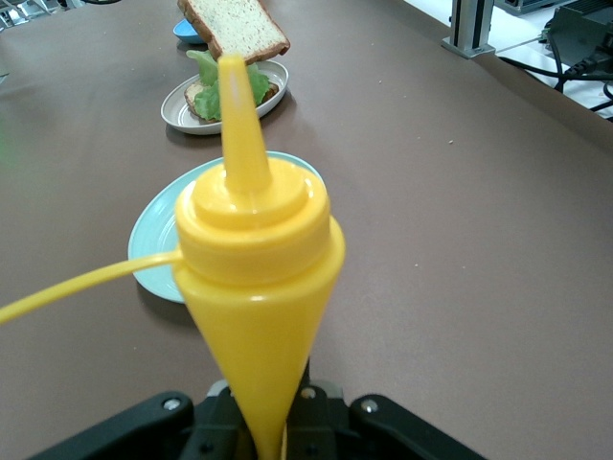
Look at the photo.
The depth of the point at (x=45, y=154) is 58.7cm.
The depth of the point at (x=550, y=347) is 24.2cm.
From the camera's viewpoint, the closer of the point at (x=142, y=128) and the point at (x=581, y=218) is the point at (x=581, y=218).
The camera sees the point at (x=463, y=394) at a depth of 23.4cm.
